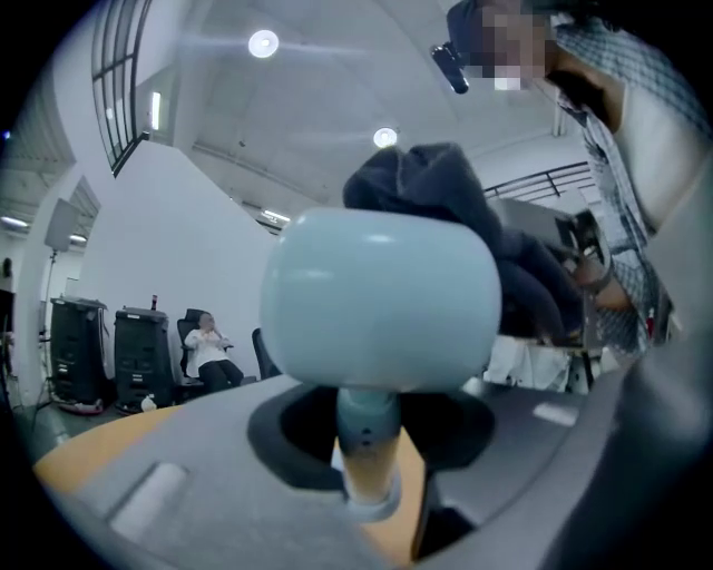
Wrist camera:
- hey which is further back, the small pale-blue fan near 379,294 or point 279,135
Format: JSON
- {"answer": "point 279,135"}
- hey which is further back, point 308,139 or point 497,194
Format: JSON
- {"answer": "point 308,139"}
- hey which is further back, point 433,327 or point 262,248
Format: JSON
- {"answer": "point 262,248"}
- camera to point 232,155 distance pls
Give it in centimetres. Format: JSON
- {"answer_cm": 314}
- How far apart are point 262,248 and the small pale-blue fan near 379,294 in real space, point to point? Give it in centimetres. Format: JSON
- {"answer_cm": 273}
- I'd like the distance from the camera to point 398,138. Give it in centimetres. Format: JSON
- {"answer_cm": 301}
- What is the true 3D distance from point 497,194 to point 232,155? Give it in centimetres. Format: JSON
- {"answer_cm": 625}
